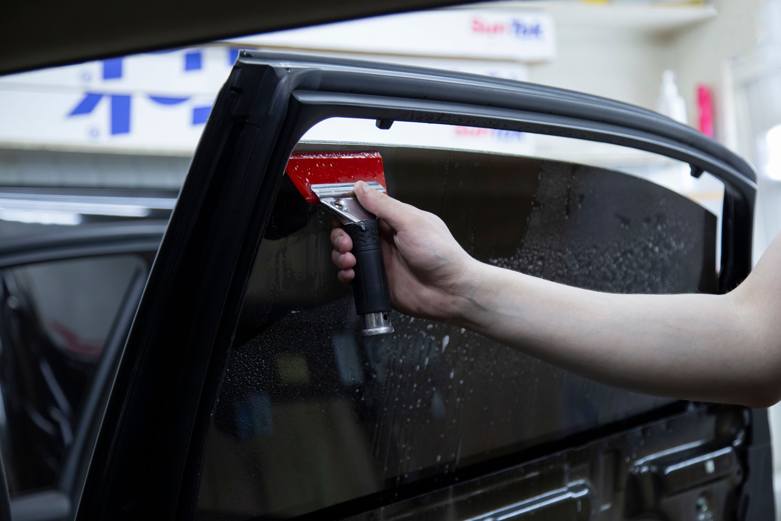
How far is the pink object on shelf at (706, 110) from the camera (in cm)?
259.0
